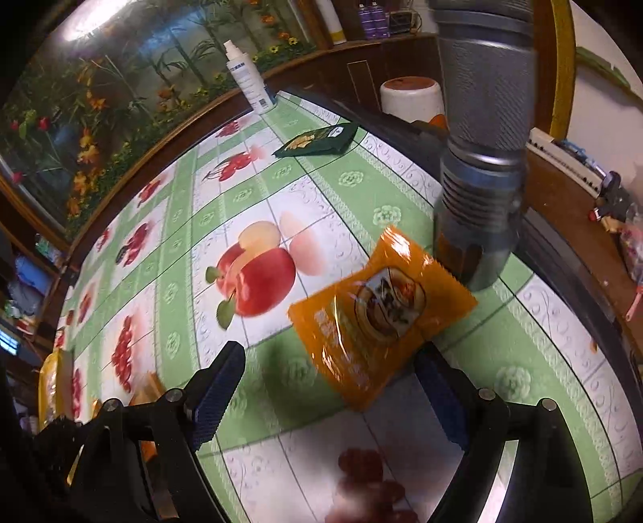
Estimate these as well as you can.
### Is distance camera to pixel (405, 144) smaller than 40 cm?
Yes

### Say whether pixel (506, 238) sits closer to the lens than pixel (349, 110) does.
Yes

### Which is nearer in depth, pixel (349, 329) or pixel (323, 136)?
Pixel (349, 329)

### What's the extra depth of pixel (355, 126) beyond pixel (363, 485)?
13.3 cm

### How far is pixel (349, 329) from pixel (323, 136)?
20.5 cm

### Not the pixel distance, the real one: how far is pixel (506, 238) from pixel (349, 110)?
25.7 cm

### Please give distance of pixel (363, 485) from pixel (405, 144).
25.0 cm

